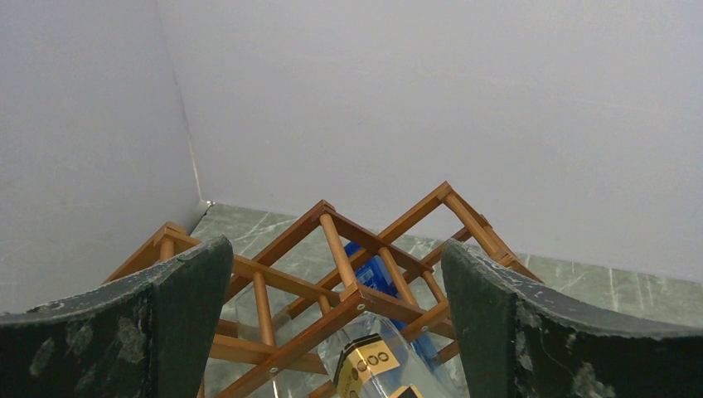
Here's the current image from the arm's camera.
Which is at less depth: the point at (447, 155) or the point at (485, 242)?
The point at (485, 242) is nearer.
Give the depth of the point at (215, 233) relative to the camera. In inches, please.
Looks like 26.3 inches.
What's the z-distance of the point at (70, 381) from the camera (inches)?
2.4 inches from the camera.
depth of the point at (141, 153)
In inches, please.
The depth is 21.4 inches.
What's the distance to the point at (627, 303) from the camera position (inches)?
The point at (627, 303) sits about 23.7 inches away.
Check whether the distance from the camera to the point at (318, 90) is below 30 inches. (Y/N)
Y
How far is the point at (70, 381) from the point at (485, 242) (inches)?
14.3 inches or so.
